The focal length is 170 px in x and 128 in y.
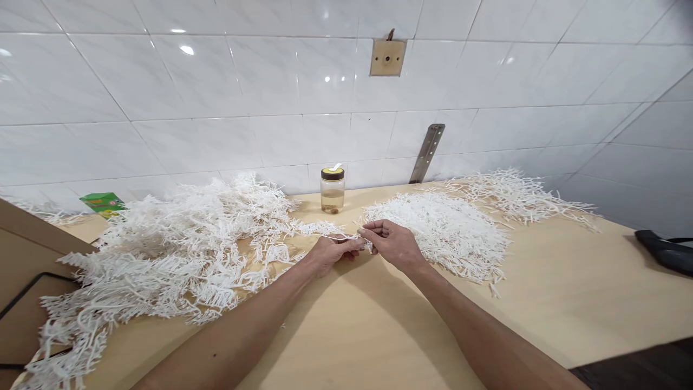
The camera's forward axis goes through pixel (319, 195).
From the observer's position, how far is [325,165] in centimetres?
61.8

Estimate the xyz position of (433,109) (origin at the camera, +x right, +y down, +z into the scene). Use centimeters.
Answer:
(36.1, -36.3, 54.4)

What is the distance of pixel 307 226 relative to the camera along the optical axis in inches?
18.45

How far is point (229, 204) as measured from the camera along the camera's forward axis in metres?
0.46

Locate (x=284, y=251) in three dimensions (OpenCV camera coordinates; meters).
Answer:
(-0.080, 0.169, 0.394)

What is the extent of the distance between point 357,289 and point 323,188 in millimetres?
319

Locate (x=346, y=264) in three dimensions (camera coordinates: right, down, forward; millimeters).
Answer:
(60, 199, 375)

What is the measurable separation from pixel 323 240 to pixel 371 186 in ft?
1.52

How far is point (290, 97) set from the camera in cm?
46.5

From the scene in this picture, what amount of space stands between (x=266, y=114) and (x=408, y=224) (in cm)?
54.9

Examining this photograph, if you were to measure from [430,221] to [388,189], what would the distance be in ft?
0.84

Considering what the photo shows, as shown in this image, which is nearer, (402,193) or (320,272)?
(320,272)

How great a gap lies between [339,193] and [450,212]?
32.8 centimetres

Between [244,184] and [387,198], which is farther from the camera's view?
[387,198]

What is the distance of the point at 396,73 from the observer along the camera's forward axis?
46.4 cm

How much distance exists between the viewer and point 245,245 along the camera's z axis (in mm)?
440

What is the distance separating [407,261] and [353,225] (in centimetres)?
22.3

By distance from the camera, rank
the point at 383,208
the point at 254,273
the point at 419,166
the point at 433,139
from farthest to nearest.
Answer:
the point at 419,166, the point at 433,139, the point at 383,208, the point at 254,273

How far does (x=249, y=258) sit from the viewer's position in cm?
40.2

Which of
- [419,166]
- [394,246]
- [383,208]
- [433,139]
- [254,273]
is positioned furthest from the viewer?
[419,166]

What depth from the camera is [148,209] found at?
463 mm

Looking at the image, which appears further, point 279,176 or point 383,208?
point 279,176

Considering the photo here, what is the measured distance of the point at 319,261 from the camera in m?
0.31
